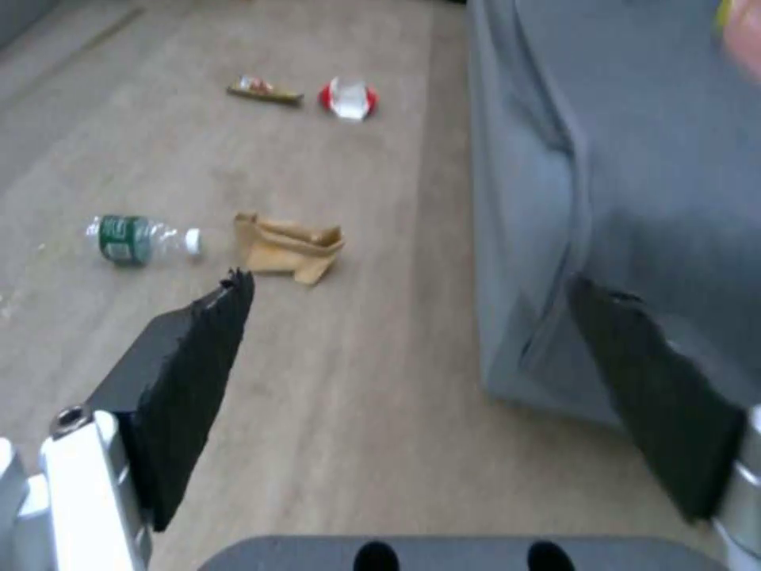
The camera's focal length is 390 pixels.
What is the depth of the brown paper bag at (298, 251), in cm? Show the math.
Real size: about 17.4 cm
Opposite edges: (235, 242), (337, 257)
Size in the image = sqrt((337 - 235)^2 + (257 - 242)^2) = 103 px
Distance from the camera = focal length * real size / size in the image = 390 * 17.4 / 103 = 65.9 cm
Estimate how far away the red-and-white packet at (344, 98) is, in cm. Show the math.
Real size: about 15.4 cm
Opposite edges: (319, 95), (377, 104)
Size in the image = sqrt((377 - 319)^2 + (104 - 95)^2) = 59 px
Distance from the camera = focal length * real size / size in the image = 390 * 15.4 / 59 = 101.8 cm
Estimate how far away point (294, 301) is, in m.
0.65
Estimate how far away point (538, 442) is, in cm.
55.2
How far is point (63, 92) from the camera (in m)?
0.95
